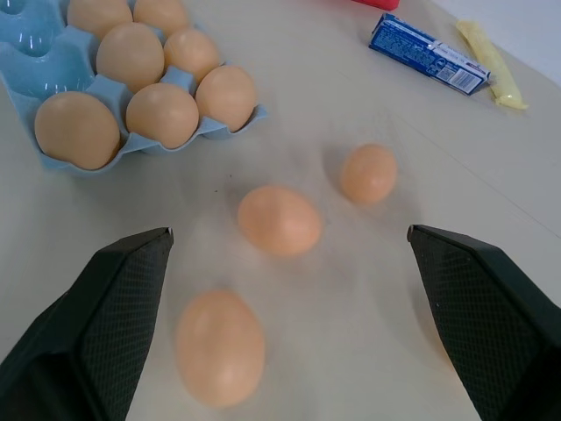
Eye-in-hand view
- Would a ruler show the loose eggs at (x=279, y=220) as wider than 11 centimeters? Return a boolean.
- False
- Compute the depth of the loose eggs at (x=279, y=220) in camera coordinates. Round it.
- Around 17 centimeters.
